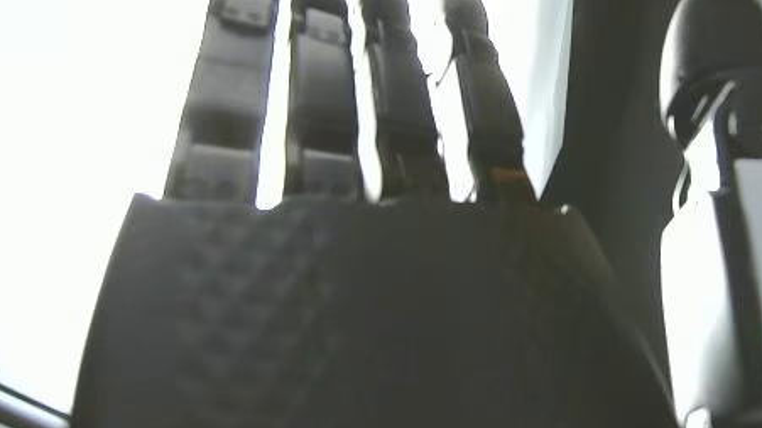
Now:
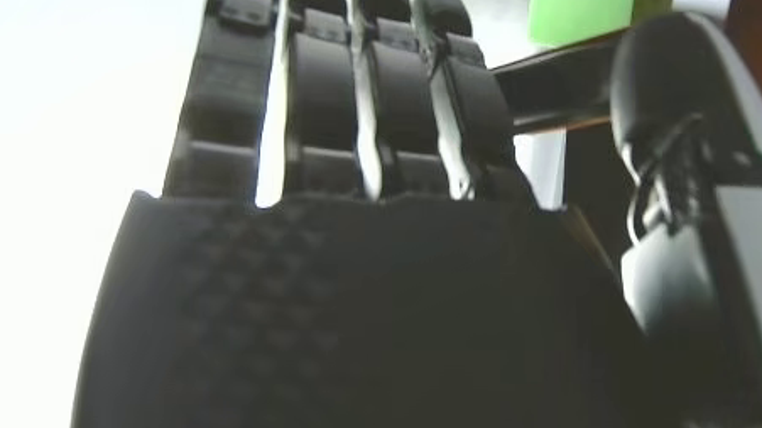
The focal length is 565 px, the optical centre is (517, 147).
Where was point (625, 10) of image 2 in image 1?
out of view
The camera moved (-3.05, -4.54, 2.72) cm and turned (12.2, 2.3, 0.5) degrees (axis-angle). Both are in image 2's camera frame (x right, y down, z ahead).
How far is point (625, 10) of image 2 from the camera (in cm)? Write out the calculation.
In image 1: out of view, so can't triangulate
Depth: about 30.2 cm
